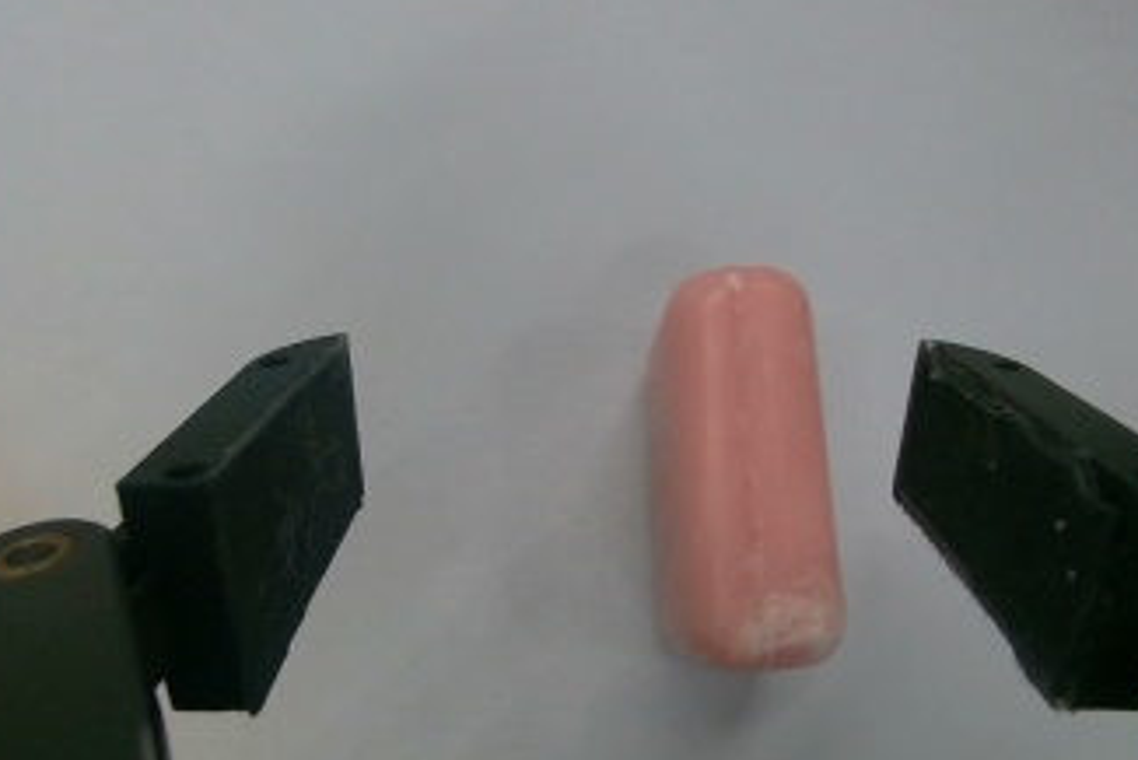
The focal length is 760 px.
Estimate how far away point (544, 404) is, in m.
0.198
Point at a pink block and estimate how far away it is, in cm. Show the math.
Location: (744, 467)
Endpoints: (724, 271), (757, 666)
Apparent size = sqrt((757 - 724)^2 + (666 - 271)^2) = 396 px
Real size: about 7.4 cm
Depth = focal length * real size / apparent size = 760 * 7.4 / 396 = 14.2 cm
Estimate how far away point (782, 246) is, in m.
0.211
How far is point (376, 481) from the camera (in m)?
0.192
